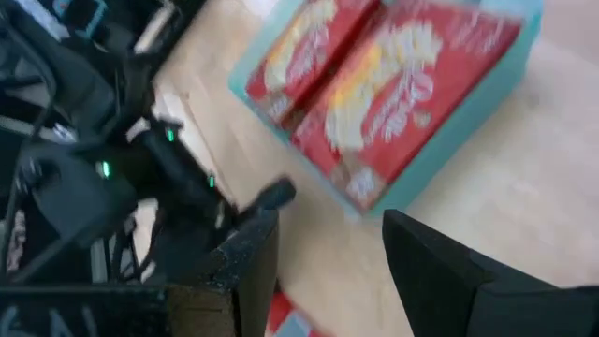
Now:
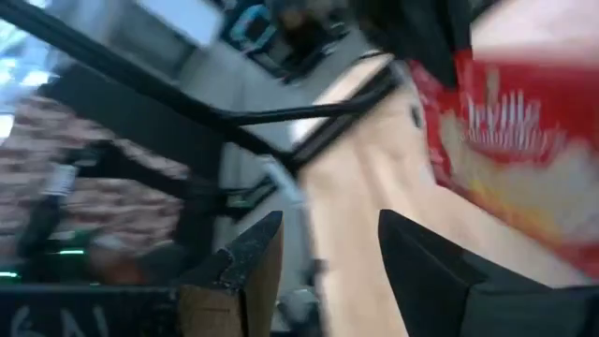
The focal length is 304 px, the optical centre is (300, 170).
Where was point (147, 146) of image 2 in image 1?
out of view
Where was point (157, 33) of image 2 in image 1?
out of view
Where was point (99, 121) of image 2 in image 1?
out of view
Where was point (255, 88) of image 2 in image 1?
hidden
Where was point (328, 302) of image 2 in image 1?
[140, 256]
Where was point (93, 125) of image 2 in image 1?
out of view
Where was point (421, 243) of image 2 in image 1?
on the gripper
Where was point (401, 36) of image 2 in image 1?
moved
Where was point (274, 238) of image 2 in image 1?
on the gripper
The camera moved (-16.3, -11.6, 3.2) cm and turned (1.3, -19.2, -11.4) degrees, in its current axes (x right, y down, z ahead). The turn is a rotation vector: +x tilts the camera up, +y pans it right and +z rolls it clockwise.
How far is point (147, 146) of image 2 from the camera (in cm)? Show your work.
Same point in image 1: out of view, so can't triangulate
Depth ≈ 271.2 cm
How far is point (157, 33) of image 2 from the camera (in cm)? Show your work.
Same point in image 1: out of view, so can't triangulate
Depth ≈ 475.2 cm
